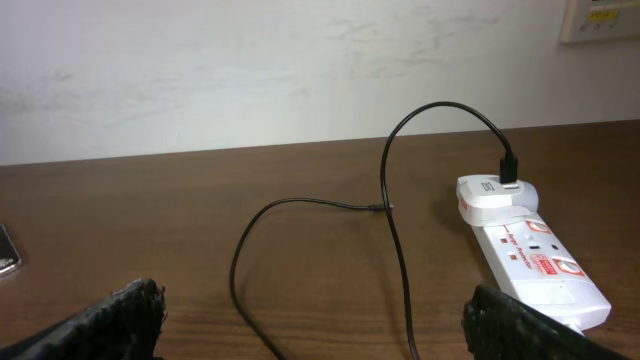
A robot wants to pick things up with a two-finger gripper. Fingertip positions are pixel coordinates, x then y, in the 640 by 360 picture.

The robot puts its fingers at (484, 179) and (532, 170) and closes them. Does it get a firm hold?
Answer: Yes

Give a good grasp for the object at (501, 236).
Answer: [[454, 180], [544, 176]]

